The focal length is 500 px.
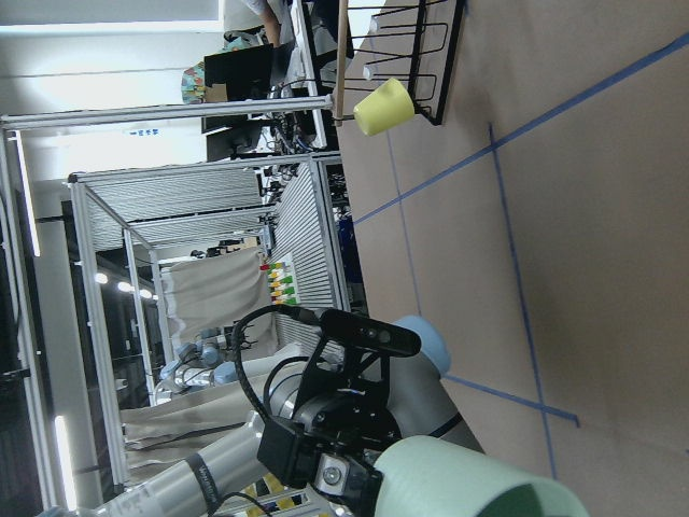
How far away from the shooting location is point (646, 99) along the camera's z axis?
493 millimetres

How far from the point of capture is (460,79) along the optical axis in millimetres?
816

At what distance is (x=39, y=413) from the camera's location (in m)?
1.277

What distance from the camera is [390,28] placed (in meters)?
1.039

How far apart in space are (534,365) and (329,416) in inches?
18.93

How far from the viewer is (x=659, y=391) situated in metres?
0.533

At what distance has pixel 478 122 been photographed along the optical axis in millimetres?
785

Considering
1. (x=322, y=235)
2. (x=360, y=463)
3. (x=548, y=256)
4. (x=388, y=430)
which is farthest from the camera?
(x=322, y=235)

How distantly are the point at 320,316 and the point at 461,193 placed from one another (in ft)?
1.804

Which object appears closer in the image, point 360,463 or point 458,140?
point 360,463

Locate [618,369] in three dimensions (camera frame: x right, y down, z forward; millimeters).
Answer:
(321, 133, 585)

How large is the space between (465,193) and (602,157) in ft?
1.023

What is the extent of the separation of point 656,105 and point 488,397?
22.59 inches

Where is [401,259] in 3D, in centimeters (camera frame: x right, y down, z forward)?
(13.2, 0.5, 119.3)

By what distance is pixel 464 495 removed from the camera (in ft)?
0.808

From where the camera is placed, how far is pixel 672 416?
0.521 m

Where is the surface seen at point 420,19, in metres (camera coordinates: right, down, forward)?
(0.135, -0.428, 0.898)

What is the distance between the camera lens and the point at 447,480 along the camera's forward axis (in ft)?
0.853

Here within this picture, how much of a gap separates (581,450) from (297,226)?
6.742ft

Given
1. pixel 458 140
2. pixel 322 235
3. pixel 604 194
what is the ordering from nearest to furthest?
1. pixel 604 194
2. pixel 458 140
3. pixel 322 235

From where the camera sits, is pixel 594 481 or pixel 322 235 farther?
pixel 322 235

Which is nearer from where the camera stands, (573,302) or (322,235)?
(573,302)

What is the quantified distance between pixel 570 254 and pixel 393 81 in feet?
1.333
